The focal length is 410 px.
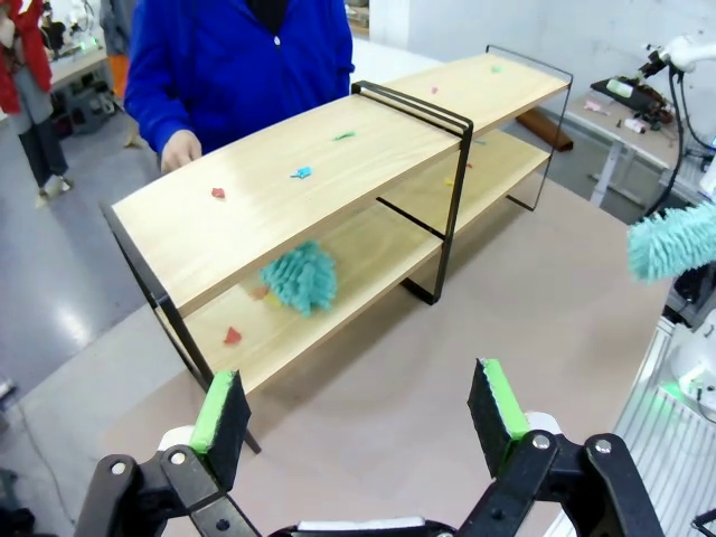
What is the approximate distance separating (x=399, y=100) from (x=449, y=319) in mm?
390

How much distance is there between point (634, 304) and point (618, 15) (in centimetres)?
298.2

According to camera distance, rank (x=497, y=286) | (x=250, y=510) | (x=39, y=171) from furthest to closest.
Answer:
(x=39, y=171), (x=497, y=286), (x=250, y=510)

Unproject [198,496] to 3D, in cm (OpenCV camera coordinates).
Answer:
(-3.6, 5.0, 7.7)

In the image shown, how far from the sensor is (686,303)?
5.286ft

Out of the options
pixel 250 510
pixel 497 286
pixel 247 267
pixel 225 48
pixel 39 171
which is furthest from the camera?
pixel 39 171

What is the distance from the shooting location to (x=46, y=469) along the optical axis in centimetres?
120.5

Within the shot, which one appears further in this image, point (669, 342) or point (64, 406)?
point (64, 406)

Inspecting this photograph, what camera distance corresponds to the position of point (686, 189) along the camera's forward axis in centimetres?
136.8

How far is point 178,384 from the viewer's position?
618 mm

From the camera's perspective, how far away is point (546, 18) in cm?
265.8

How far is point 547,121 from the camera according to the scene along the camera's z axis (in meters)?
2.533

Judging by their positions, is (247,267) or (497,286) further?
(497,286)

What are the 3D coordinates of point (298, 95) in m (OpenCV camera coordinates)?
(-0.122, -0.366, 0.772)

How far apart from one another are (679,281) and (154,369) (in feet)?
8.389

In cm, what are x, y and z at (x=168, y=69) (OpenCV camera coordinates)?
(-36.8, -39.8, 66.0)

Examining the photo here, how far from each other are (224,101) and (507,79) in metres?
0.538

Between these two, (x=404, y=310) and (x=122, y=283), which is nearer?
(x=404, y=310)

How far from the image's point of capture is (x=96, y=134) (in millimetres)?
3177

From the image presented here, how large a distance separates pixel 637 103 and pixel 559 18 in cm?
145.3

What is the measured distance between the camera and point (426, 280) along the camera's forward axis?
2.563 ft

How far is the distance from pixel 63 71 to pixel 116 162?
1172mm

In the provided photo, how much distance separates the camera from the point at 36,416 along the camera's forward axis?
135.9cm
